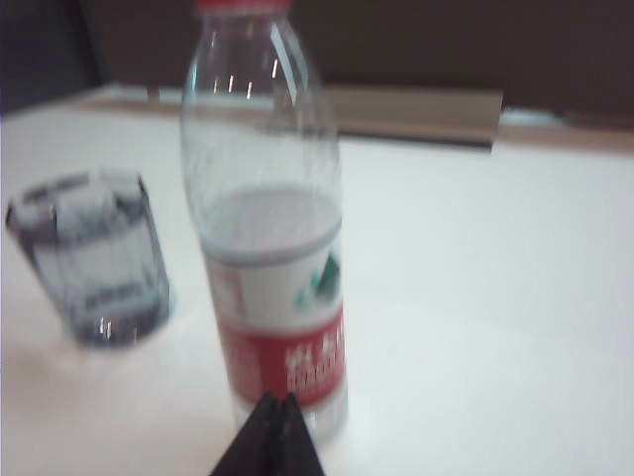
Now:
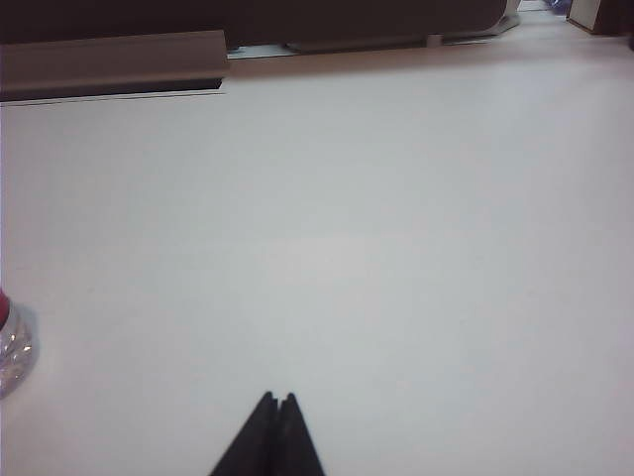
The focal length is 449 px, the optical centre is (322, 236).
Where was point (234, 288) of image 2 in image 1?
[565, 412]
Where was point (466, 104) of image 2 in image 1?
out of view
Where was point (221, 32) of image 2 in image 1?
[500, 97]
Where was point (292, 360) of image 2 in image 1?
out of view
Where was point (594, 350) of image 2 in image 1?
out of view
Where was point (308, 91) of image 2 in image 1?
[603, 173]
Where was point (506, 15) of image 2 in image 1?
out of view
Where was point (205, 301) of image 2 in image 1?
[531, 419]
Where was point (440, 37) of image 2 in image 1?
out of view
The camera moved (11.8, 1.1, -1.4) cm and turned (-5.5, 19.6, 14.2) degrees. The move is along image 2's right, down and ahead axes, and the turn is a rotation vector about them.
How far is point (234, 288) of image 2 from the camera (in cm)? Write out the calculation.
Same point in image 1: (565, 412)
Lens distortion: small
With the camera's turn undone = (565, 412) rotated by (5.5, -19.6, -14.2) degrees = (414, 309)
Shift in x = 414 - 234 = 180 px
Pixels from centre = 414 - 322 = 92 px
Depth = (focal length * move right - pixels from centre * move ahead) / shift = (449 * 11.8 - 92 * (-1.4)) / 180 = (5298.2 - (-128.8)) / 180 = 5427 / 180 = 30.1 cm
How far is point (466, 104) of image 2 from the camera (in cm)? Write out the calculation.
Same point in image 1: out of view, so can't triangulate
Depth by eye: about 53.1 cm
